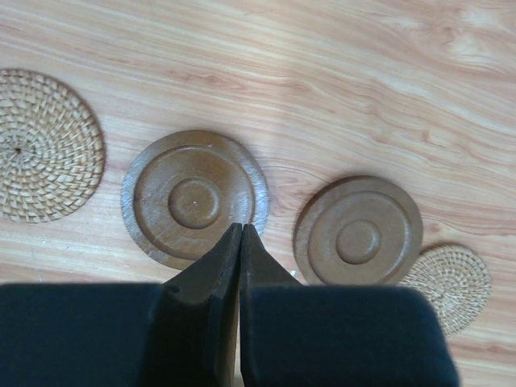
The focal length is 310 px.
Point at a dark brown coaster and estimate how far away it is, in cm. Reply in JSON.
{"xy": [359, 234], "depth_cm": 25.9}
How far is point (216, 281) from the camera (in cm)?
8.0
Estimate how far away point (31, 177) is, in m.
0.221
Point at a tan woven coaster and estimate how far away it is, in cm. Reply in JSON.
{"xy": [51, 137], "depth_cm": 21.6}
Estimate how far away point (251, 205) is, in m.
0.241
